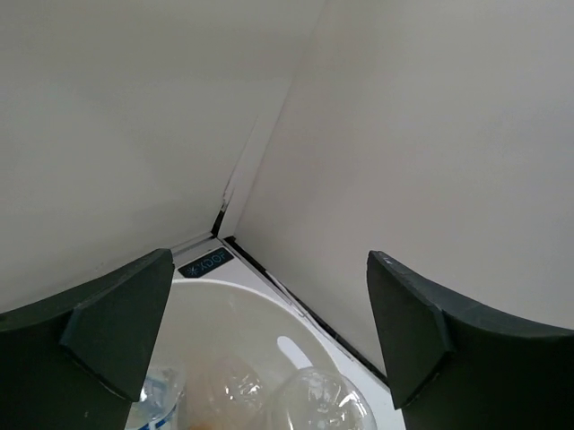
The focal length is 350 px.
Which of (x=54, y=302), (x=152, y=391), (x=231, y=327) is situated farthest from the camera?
(x=231, y=327)

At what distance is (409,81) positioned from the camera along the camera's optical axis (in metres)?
0.475

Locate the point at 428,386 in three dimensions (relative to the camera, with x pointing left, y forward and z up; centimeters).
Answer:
(-3.7, 8.8, -4.2)

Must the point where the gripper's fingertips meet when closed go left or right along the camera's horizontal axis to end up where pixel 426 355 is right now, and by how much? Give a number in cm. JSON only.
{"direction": "right", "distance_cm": 4.2}

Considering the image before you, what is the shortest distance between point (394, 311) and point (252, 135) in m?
0.517

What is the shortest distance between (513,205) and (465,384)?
1.503 ft

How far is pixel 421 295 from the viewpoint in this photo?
0.094 meters

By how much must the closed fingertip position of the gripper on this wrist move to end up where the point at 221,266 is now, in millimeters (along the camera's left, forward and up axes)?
(100, 481, -69)

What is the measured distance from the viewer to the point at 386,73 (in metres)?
0.489

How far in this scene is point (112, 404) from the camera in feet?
0.327

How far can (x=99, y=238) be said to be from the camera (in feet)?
1.570

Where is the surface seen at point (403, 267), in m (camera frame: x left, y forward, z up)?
(-0.042, 0.120, -0.017)

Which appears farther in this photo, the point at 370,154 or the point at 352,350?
the point at 352,350

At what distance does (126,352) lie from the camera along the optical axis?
0.108 m

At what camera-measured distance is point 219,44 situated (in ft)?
1.411

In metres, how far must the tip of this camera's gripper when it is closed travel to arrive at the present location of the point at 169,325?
0.139

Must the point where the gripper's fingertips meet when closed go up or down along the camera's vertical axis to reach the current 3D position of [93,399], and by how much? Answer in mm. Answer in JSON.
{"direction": "down", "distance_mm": 30}

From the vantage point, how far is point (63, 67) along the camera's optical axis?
1.027ft

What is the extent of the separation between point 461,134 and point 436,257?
7.06 inches

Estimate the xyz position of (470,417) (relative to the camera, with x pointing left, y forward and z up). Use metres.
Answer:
(-0.039, 0.072, -0.041)

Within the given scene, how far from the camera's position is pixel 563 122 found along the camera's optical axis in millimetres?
392

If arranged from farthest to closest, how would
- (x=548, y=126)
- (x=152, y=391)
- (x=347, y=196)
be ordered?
1. (x=347, y=196)
2. (x=548, y=126)
3. (x=152, y=391)

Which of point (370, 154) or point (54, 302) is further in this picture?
point (370, 154)

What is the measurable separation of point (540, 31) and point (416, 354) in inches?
17.70

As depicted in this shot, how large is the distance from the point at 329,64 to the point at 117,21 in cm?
31.2

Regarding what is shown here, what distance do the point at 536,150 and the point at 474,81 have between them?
112 millimetres
